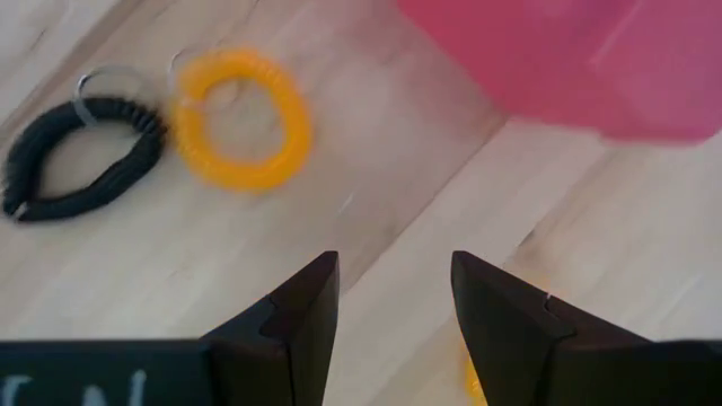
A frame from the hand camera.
Is the fingertip distance to the black spring keychain @ <28, 208> shorter than 20 cm? -> Yes
The orange keychain @ <221, 67>: how do the jaws need to move on all three axes to get there? I need it in cm. Round it. -> 6 cm to the left / 6 cm up / 5 cm forward
